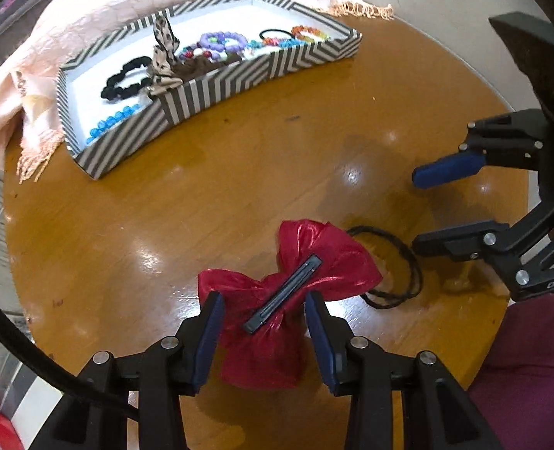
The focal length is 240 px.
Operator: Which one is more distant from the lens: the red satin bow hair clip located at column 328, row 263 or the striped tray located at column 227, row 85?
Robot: The striped tray
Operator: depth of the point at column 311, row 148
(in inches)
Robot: 6.9 in
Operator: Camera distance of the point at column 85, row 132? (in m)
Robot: 0.165 m
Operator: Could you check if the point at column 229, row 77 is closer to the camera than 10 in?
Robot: Yes
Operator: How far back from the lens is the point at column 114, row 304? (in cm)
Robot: 12.4 cm
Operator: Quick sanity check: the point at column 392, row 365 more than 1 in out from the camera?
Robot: Yes
